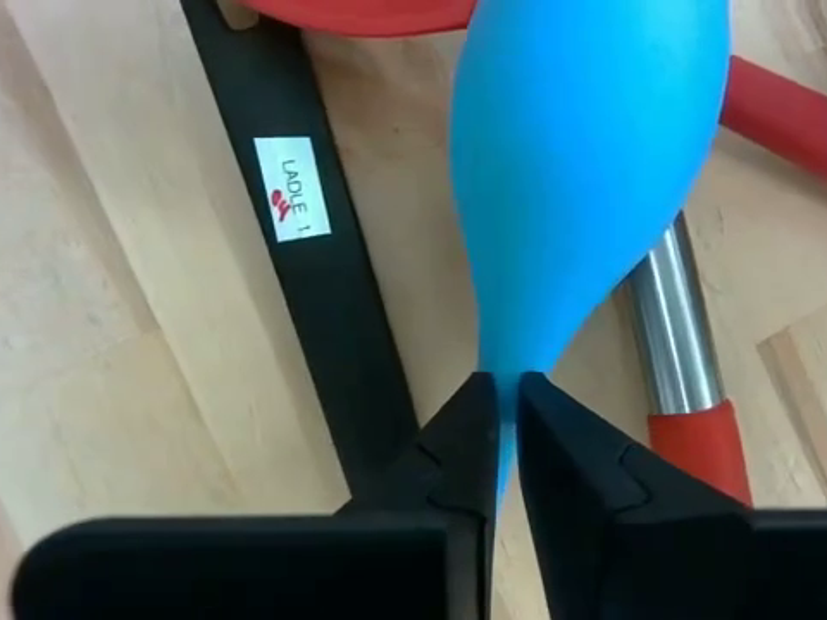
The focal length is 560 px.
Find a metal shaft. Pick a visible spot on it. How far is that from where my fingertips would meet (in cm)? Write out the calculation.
Where the fingertips would meet: pixel (517, 404), depth ≈ 10.9 cm
Metal shaft: pixel (672, 345), depth ≈ 12.7 cm
Forward = object depth - fingertip depth = 12.7 - 10.9 = 1.8 cm
Right of the fingertips ≈ 3.7 cm
Down from the fingertips ≈ -1.0 cm
Straight-line distance = sqrt(forward^2 + right^2 + down^2) = sqrt(1.8^2 + 3.7^2 + (-1.0)^2) = 4.2 cm
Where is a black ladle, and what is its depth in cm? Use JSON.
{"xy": [304, 259], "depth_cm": 12.8}
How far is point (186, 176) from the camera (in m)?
0.128
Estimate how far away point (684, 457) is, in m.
0.126
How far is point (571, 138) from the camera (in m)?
0.090
